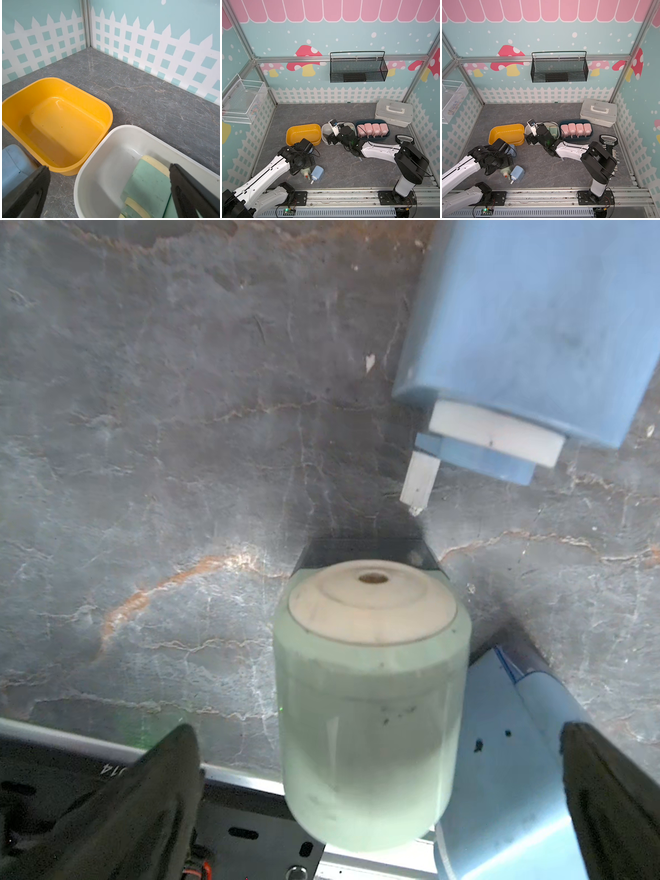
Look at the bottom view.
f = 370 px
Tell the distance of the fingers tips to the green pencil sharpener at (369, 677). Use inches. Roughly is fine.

About 1 in

